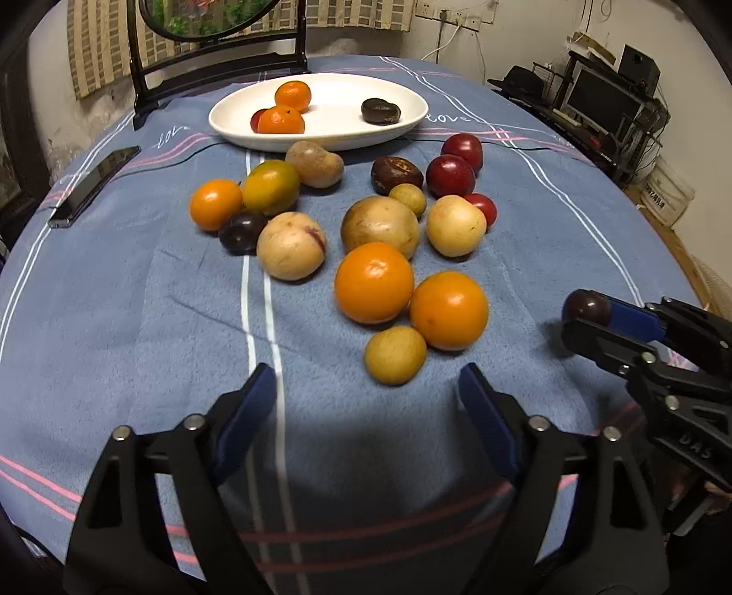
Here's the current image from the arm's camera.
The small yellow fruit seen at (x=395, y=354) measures 28 mm across.
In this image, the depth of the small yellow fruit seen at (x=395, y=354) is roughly 113 mm.
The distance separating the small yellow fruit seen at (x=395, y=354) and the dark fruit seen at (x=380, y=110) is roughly 265 mm.
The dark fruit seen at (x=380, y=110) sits 261 mm from the camera.
